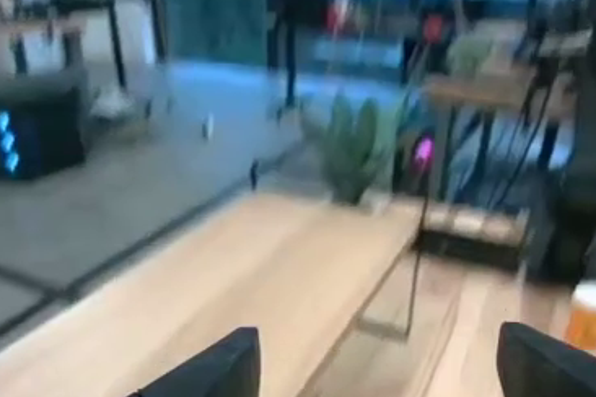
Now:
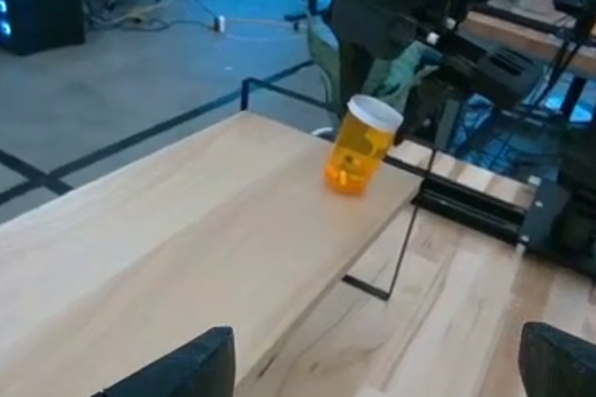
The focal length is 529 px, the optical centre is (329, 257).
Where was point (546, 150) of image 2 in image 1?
[532, 191]
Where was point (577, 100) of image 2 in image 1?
[553, 147]
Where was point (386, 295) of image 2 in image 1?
[405, 335]
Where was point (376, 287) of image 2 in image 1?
[395, 329]
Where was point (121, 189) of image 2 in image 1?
[162, 269]
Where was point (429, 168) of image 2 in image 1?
[423, 216]
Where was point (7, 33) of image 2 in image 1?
[13, 165]
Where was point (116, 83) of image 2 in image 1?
[119, 194]
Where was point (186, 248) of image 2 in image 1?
[227, 306]
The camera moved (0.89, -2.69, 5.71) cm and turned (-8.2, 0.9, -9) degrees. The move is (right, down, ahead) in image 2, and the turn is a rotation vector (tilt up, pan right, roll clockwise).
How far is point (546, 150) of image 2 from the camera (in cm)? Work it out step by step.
In image 1: (532, 191)
Lens distortion: small
Corrected for the turn = (532, 191) rotated by (8.2, -0.9, 9) degrees = (541, 146)
Disparity in x = 541 - 546 = -5 px, too small to triangulate
Estimated depth ≈ 280.8 cm
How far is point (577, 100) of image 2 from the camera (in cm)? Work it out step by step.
In image 1: (553, 147)
Lens distortion: small
Corrected for the turn = (553, 147) rotated by (8.2, -0.9, 9) degrees = (572, 104)
Disparity in x = 572 - 577 = -5 px, too small to triangulate
Estimated depth ≈ 291.9 cm
